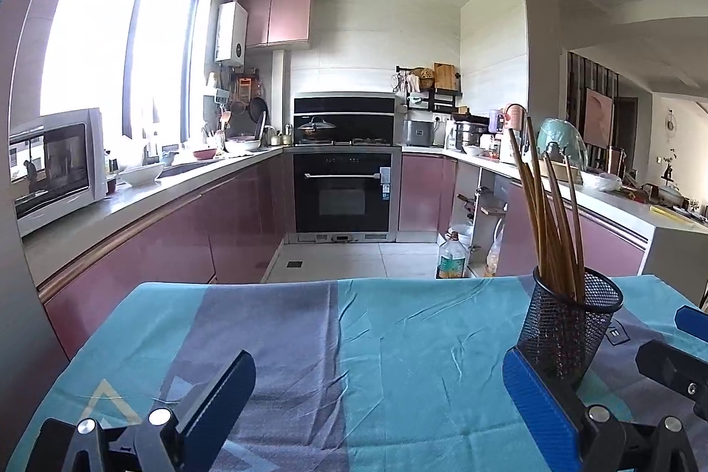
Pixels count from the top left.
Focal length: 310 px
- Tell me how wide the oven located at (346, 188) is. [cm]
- approx. 76.7 cm
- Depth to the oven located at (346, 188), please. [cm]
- approx. 216.7 cm
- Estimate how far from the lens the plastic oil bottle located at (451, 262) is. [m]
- approx. 1.720 m
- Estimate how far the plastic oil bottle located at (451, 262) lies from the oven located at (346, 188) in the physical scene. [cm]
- approx. 95.3 cm
